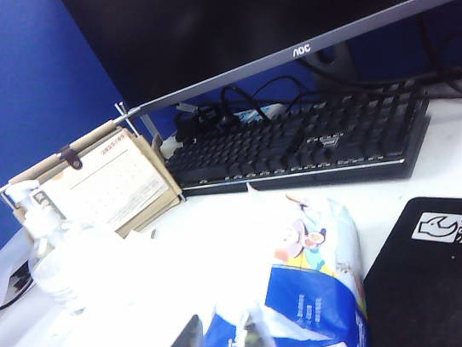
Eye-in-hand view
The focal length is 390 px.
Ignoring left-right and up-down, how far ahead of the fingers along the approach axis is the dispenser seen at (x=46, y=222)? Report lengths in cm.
25.6 cm
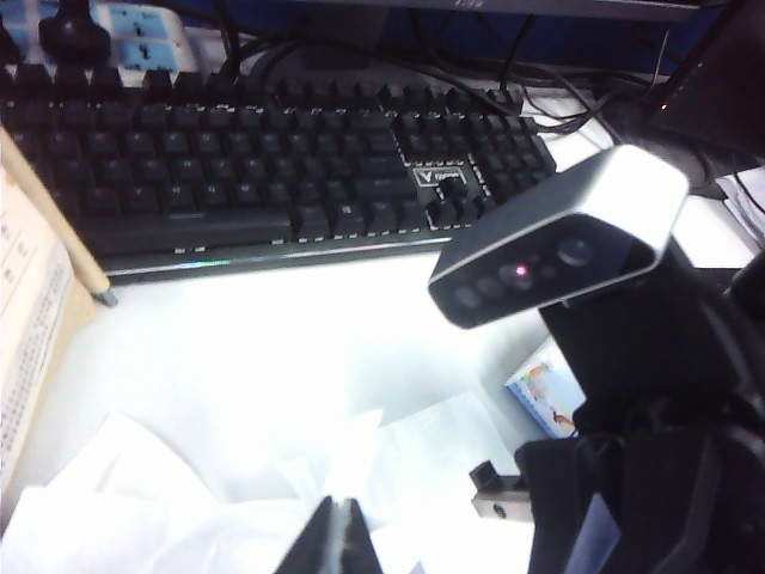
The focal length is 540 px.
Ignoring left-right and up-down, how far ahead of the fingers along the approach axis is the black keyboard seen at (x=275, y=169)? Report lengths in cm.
26.6 cm
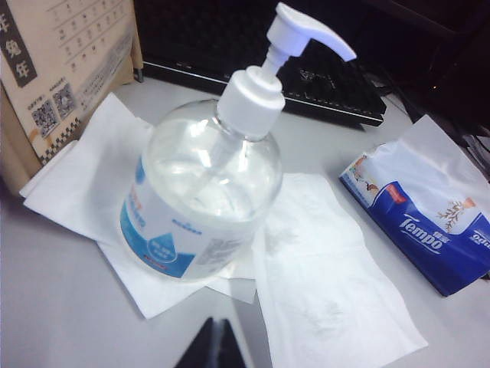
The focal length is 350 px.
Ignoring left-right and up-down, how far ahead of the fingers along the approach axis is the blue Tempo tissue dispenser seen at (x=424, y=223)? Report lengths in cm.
21.3 cm
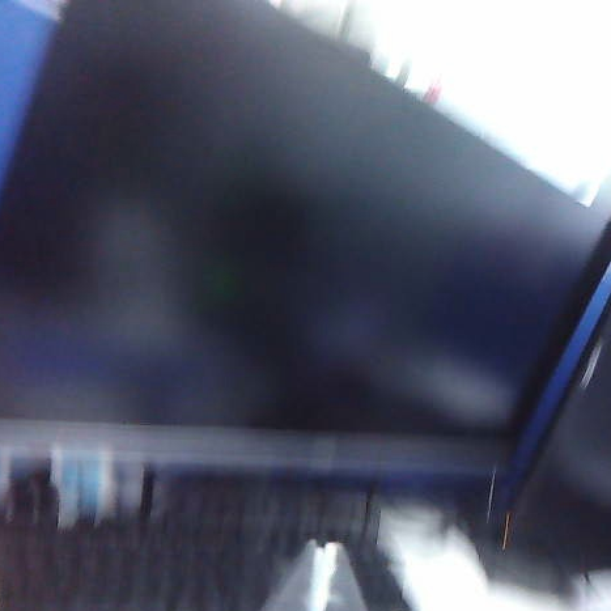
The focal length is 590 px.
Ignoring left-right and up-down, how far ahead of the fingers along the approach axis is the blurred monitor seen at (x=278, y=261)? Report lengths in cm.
35.8 cm
